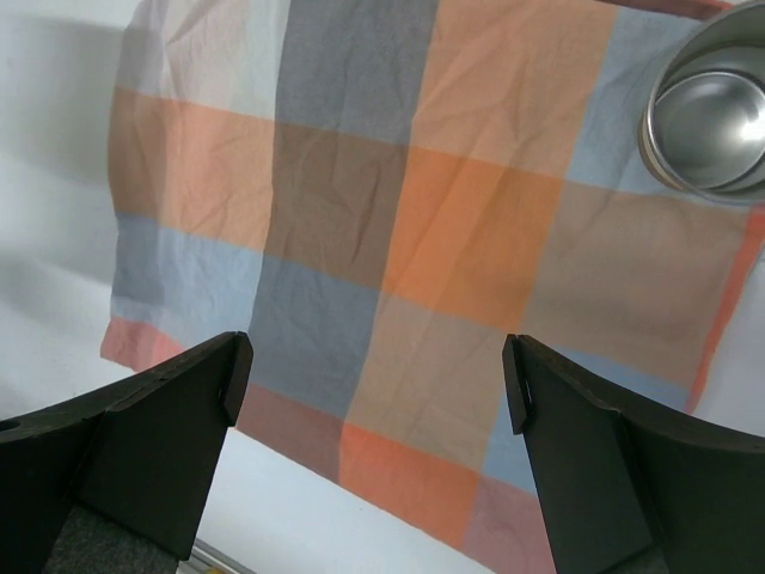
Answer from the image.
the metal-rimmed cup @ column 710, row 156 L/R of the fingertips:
right
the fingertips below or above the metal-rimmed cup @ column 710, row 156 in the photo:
below
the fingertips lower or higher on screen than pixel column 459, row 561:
higher
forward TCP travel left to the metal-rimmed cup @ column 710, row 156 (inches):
5.5
